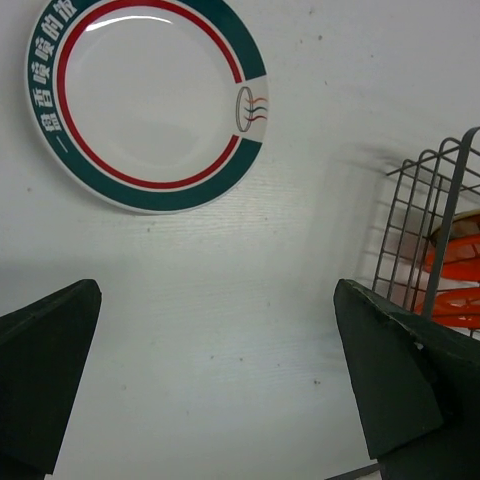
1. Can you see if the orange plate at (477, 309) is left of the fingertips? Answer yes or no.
no
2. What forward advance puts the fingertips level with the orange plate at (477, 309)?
0.118 meters
